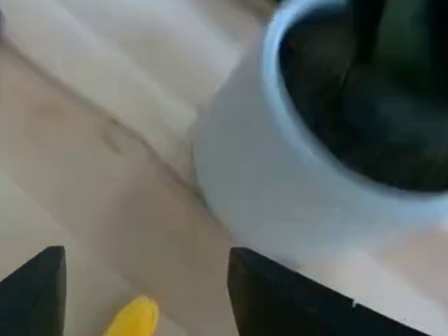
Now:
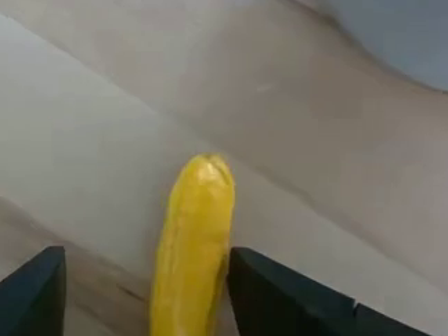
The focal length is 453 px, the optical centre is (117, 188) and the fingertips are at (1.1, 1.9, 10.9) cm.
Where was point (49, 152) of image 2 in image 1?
[9, 260]
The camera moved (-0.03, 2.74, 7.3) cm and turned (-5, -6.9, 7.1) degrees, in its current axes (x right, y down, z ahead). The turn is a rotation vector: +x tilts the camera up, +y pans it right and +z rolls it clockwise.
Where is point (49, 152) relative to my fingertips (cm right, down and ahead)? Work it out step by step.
In image 1: (9, 260)
Lens distortion: small
Without the rotation = (9, 260) rotated by (5, 6.9, -7.1) degrees = (73, 228)
Parallax in y = 228 - 152 = 76 px
Pixels from centre = 228 - 188 = 40 px
Depth = (focal length × move down - pixels from centre × move ahead) / parallax = (453 × 2.74 - 40 × 7.3) / 76 = (1241.22 - 292) / 76 = 949.22 / 76 = 12.5 cm
Right of the camera = (x - centre x) × depth / focal length = (49 - 117) × 12.5 / 453 = -1.9 cm
Down from the camera = (y - centre y) × depth / focal length = (152 - 188) × 12.5 / 453 = -1.0 cm
From the fingertips = (right, down, depth) - fingertips = (-1.9, -1.0, 12.5) - (1.1, 1.9, 10.9) = (-3.0, -2.9, 1.6) cm
Is that point where the fingertips would close? no
